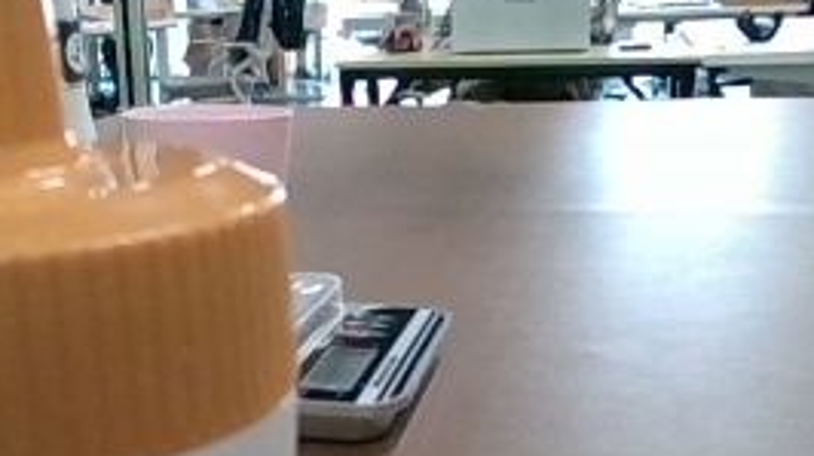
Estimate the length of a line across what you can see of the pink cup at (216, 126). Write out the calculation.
Actual size ≈ 7.2 cm
Endpoints: (138, 107), (289, 145)
Size in pixels = sqrt((289 - 138)^2 + (145 - 107)^2) = 156 px
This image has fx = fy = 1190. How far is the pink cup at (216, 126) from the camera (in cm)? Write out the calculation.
Depth = focal length * actual size / size in pixels = 1190 * 7.2 / 156 = 54.9 cm
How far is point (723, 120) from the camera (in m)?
1.377
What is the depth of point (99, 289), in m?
0.088
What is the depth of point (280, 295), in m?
0.103
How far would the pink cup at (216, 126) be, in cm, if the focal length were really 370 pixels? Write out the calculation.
Depth = focal length * actual size / size in pixels = 370 * 7.2 / 156 = 17.1 cm
